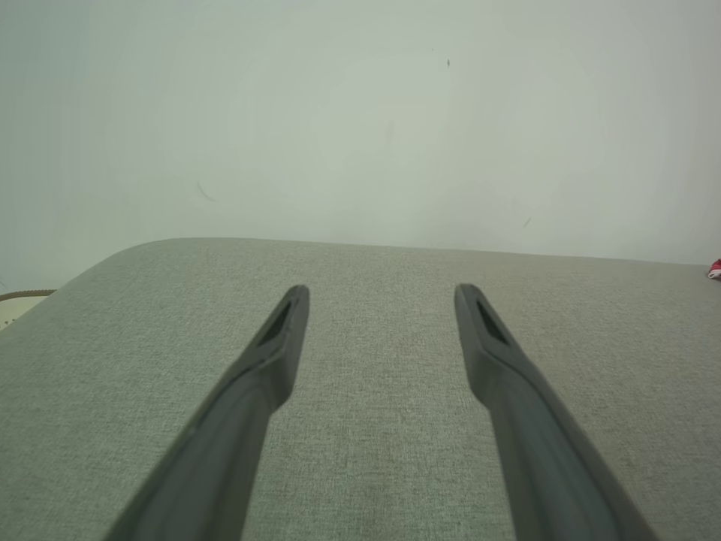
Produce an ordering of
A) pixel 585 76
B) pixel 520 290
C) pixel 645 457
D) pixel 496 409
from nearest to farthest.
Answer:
1. pixel 496 409
2. pixel 645 457
3. pixel 520 290
4. pixel 585 76

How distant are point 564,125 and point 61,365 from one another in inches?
25.67

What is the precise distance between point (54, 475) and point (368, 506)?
0.539 feet

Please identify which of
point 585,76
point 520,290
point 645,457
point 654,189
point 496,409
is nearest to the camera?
point 496,409

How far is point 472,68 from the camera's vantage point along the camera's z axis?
504 mm

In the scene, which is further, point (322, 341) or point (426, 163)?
point (426, 163)

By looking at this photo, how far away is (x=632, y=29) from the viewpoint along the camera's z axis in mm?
476

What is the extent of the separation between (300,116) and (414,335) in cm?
39.4

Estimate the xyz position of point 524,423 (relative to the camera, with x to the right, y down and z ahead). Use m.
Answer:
(0.030, 0.028, 0.065)

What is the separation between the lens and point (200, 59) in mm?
508

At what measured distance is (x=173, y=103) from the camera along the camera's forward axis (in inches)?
20.97

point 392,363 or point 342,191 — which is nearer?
point 392,363

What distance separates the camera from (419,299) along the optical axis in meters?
0.33

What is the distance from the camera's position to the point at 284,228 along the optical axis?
610 millimetres

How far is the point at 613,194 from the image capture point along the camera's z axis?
576 mm

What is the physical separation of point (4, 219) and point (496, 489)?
32.04 inches

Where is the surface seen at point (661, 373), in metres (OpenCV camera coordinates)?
(0.225, 0.077, 0.262)

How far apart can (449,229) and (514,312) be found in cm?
30.4

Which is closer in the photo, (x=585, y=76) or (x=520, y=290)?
(x=520, y=290)

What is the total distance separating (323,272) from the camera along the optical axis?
1.234 feet

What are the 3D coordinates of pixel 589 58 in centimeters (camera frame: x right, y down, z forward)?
(32.7, -30.4, 49.4)

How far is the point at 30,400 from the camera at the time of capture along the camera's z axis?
23.5 cm

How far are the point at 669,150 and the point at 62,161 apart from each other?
3.130 feet
